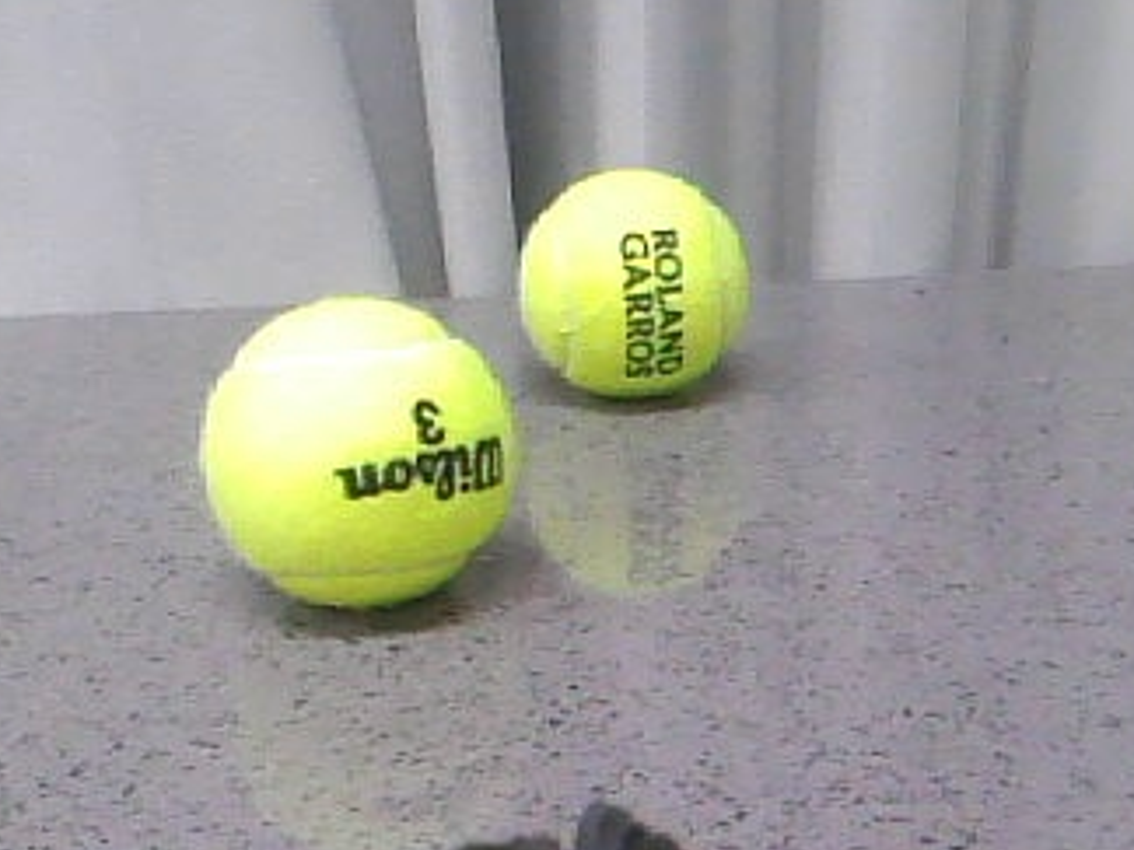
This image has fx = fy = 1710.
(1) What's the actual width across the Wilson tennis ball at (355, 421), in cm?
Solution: 6.6 cm
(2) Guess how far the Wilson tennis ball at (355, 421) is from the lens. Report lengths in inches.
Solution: 13.6 in
